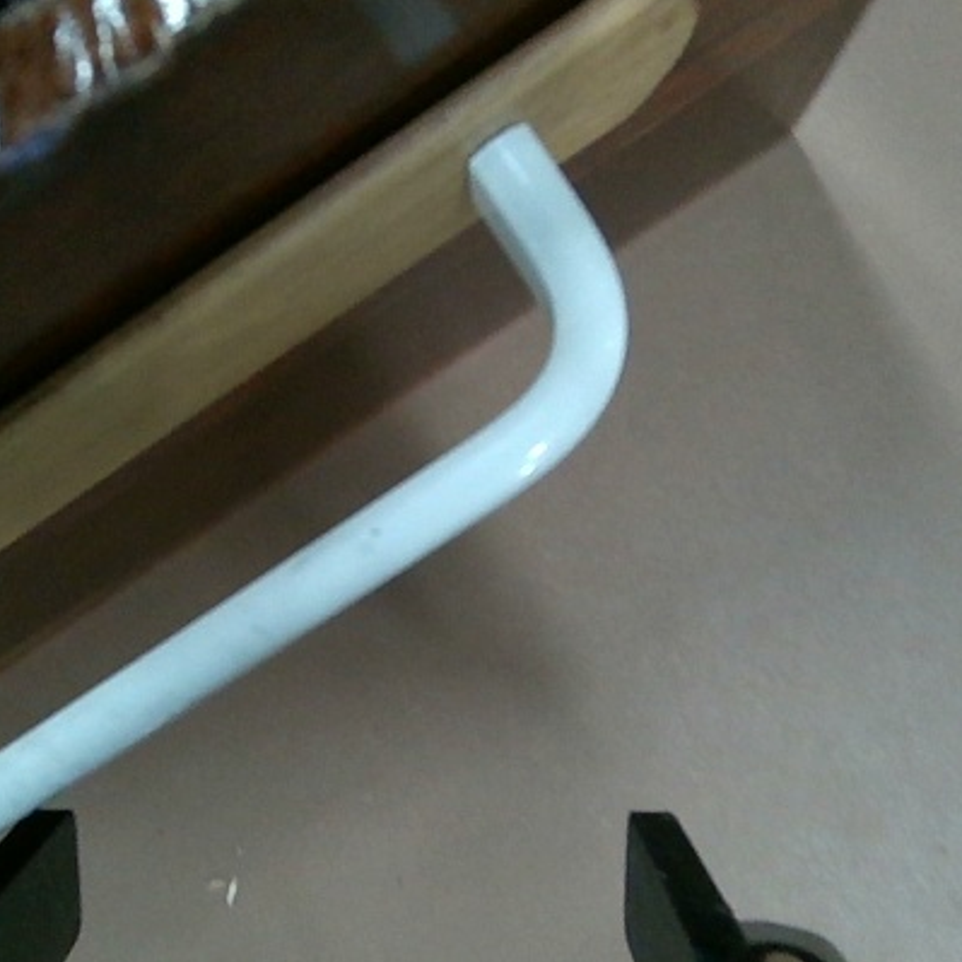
| sideways and up-down fingertip shift to the white handle (centimetres) | right 2.4, up 10.1 |
| the white handle z-depth (centimetres) | 10.4 |
